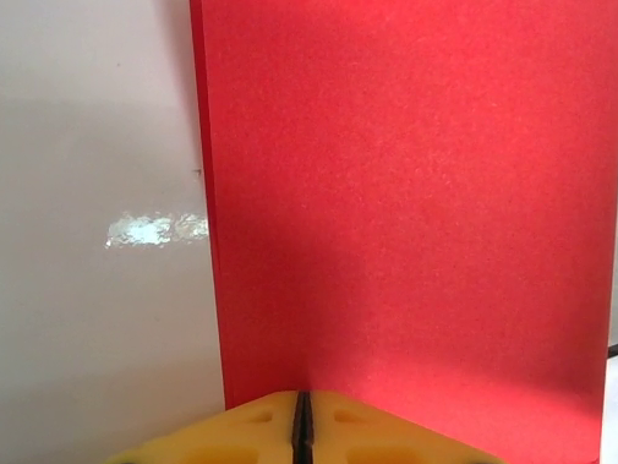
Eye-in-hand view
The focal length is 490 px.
**What distance is there between the sheet at x=421, y=184 and point x=11, y=168? No need to be exact.**
My estimate is 7cm.

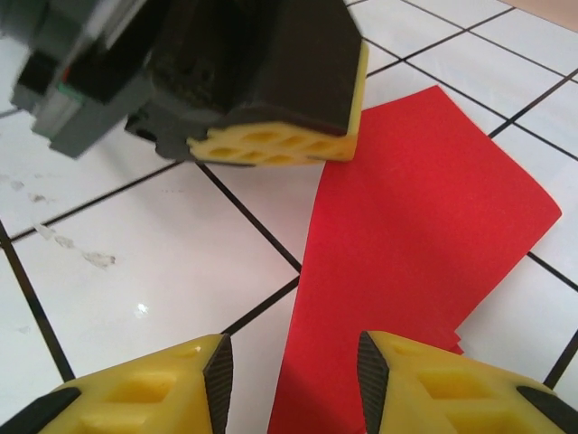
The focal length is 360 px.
**What distance is there between the white tiled counter at x=135, y=271 and point x=535, y=30? No need to be exact.**
My estimate is 42cm.

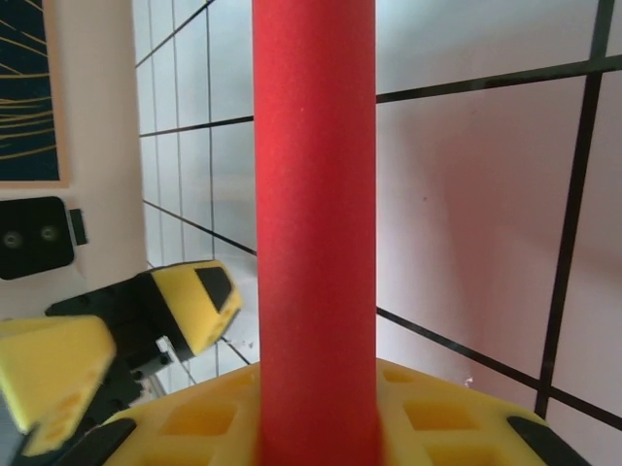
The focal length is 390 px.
**What distance is there between the paper at x=313, y=223 and point x=30, y=72? No need to be exact.**
My estimate is 67cm.

